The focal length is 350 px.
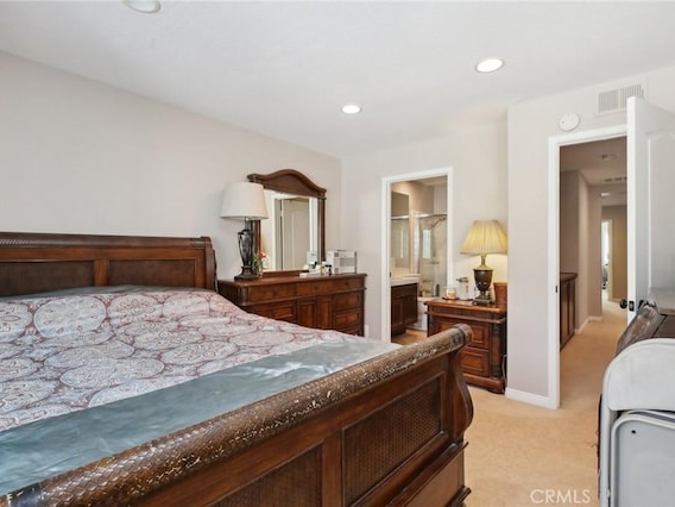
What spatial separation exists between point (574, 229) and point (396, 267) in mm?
2787

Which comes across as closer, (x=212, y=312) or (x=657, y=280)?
(x=657, y=280)

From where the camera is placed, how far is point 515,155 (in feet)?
9.42

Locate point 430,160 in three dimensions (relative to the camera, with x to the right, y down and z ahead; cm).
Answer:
(105, -104, 391)

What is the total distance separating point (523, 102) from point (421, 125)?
0.92 metres

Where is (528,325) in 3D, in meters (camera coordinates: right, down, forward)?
(1.56, 0.58, 2.83)

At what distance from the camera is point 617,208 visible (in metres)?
8.05

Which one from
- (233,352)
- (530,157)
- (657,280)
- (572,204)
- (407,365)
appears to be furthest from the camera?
(572,204)

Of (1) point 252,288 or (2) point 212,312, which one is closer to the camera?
(2) point 212,312

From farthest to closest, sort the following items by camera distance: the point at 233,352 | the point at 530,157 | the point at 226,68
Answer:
the point at 530,157
the point at 226,68
the point at 233,352

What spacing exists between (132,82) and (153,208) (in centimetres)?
93

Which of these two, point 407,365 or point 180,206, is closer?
point 407,365

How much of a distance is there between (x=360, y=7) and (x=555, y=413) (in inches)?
119

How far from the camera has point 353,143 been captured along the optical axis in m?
4.05

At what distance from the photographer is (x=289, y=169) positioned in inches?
156

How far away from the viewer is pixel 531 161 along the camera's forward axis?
2.79 m

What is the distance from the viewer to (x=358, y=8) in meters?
1.76

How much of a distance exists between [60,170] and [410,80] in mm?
2489

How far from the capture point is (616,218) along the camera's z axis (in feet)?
26.4

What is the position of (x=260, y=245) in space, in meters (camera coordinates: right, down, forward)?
(-0.79, -0.08, 3.68)

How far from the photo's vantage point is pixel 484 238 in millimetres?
3227

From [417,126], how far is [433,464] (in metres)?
2.99

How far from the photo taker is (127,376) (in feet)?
4.21
